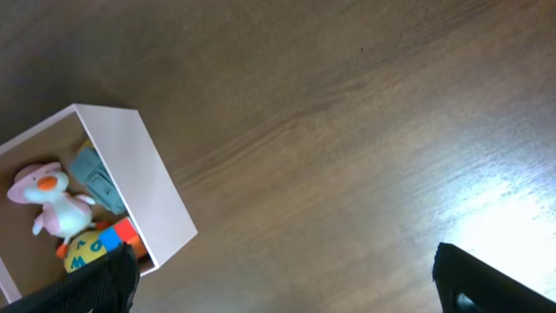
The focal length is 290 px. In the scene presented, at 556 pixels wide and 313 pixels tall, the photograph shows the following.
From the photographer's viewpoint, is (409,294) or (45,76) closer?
(409,294)

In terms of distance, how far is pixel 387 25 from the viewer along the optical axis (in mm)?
342

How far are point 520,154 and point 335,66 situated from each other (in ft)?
0.787

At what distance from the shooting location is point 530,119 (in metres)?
0.332

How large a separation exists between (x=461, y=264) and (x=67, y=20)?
1.652 ft

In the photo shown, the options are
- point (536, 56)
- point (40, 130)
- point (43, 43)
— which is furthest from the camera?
point (43, 43)

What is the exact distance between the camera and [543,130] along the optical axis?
332 millimetres

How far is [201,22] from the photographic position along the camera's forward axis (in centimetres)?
36.8

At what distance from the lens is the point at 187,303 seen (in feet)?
1.330

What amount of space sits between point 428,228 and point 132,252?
0.355m

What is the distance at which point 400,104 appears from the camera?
349 millimetres

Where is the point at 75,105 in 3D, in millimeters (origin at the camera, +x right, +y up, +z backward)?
(-203, 51, -288)

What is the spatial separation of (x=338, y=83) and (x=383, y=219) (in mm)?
178

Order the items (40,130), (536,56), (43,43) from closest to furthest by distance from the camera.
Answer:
(40,130), (536,56), (43,43)

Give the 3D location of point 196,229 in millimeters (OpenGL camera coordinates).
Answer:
(-110, -99, -393)

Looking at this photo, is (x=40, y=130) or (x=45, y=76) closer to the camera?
(x=40, y=130)

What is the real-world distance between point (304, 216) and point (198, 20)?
0.285 m

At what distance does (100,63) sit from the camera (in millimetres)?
389

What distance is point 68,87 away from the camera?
398mm

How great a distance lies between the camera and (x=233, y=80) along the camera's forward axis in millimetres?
370

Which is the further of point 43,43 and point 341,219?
point 43,43

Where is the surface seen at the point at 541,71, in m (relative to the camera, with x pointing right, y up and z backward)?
(0.299, 0.096, -0.327)

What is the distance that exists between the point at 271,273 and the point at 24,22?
48.1 cm
